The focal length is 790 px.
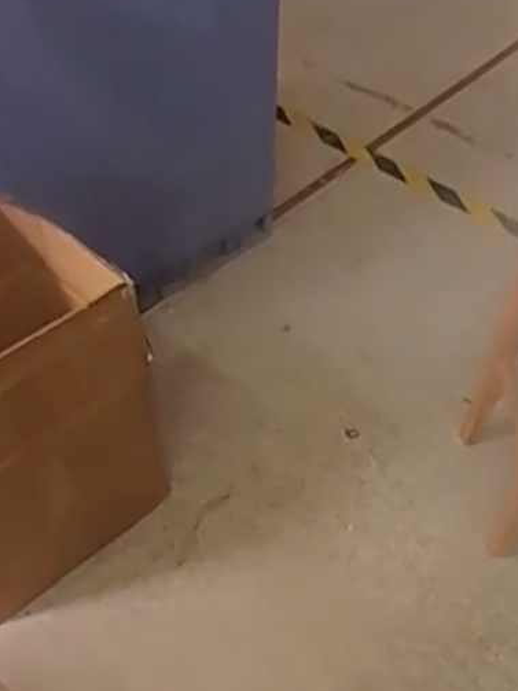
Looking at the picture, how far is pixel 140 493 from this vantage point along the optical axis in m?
1.322

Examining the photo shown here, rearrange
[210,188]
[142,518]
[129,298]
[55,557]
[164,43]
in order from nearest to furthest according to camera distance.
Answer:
1. [129,298]
2. [55,557]
3. [142,518]
4. [164,43]
5. [210,188]

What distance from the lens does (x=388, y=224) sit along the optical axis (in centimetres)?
210.6

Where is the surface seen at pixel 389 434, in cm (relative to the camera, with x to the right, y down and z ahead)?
(26.0, 17.9, 156.1)

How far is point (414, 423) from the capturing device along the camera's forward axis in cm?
158.0

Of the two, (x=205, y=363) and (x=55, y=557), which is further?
(x=205, y=363)

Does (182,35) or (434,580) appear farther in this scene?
(182,35)

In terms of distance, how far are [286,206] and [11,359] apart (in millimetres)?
1222

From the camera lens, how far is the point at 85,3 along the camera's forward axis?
1.423 metres

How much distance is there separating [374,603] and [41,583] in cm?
55.4

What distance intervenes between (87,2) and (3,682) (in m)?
1.107

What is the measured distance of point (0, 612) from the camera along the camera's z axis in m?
1.245

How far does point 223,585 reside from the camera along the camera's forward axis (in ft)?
4.366

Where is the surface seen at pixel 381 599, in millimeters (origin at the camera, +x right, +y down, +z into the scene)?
(208, 430, 1284)

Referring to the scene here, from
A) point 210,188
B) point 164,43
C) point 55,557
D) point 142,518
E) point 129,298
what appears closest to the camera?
point 129,298

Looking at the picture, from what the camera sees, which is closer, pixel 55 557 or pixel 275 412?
pixel 55 557

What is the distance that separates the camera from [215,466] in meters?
1.499

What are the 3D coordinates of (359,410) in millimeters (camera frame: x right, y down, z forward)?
(204, 133, 1603)

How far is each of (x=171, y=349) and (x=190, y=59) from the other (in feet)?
1.934

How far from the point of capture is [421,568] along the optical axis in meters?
1.338

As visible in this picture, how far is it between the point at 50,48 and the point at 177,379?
61.0cm

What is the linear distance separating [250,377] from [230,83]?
591mm

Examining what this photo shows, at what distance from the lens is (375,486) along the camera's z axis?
1466 millimetres
